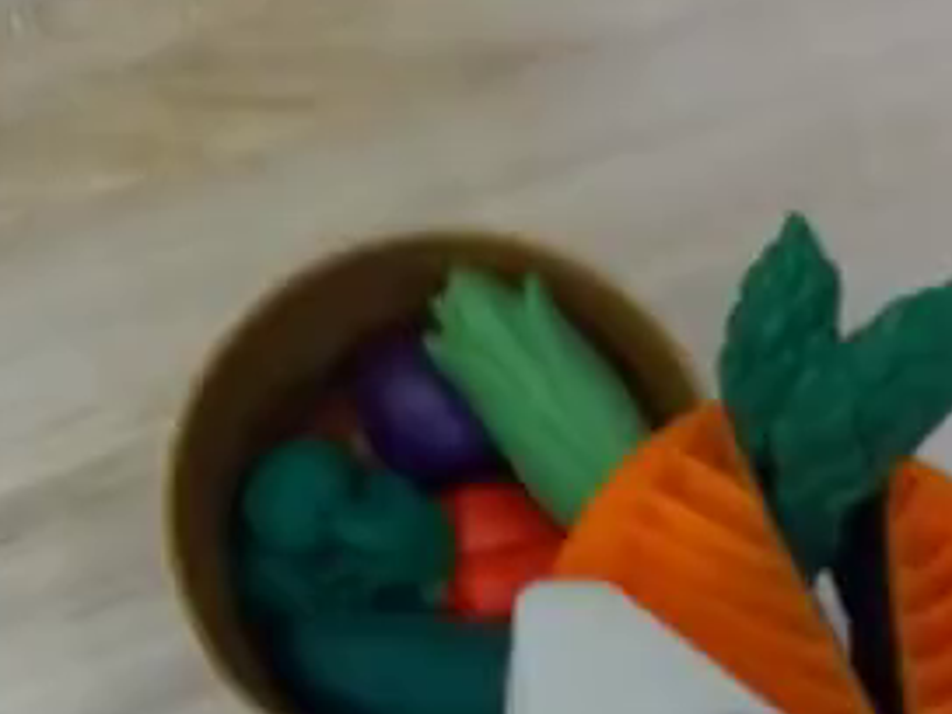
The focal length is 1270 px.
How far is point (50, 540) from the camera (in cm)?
42.7
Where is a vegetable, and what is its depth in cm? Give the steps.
Position in the image: (418, 418)
Endpoints: (370, 352), (455, 480)
Apparent size = sqrt((455 - 370)**2 + (480 - 352)**2) = 154 px
Actual size ~ 4.5 cm
Distance from the camera = focal length * actual size / apparent size = 1270 * 4.5 / 154 = 37.1 cm
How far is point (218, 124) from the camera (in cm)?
47.7
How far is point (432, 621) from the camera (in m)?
0.348
